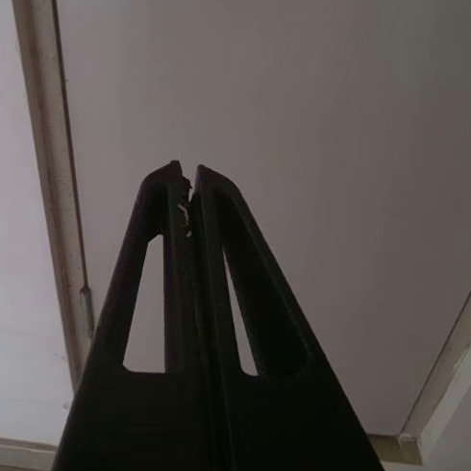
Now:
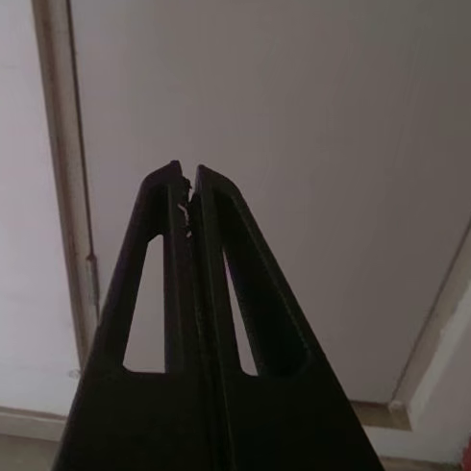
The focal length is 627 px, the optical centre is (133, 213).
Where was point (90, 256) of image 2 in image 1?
[84, 288]
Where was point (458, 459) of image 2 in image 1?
out of view
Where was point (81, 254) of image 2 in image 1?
[74, 286]
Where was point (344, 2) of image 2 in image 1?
[356, 27]
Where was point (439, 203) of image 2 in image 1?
[456, 236]
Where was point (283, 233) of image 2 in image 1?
[288, 266]
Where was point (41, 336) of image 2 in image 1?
[34, 368]
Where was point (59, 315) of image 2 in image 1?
[52, 348]
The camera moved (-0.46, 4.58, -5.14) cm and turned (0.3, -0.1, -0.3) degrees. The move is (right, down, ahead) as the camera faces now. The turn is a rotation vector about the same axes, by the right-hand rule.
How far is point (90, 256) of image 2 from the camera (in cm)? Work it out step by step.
Match in image 1: (84, 288)
Lens distortion: small
Without the rotation = (84, 288) rotated by (-0.3, 0.1, 0.3) degrees = (85, 291)
Disparity in y = 291 - 256 = 35 px
Pixels from centre = 291 - 213 = 78 px
Depth = (focal length * move down - pixels from centre * move ahead) / disparity = (627 * 4.58 - 78 * (-5.14)) / 35 = (2871.66 - (-400.92)) / 35 = 3272.58 / 35 = 93.5 cm
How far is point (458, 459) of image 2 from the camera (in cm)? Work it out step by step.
Match in image 1: out of view, so can't triangulate
Depth ~ 107.8 cm
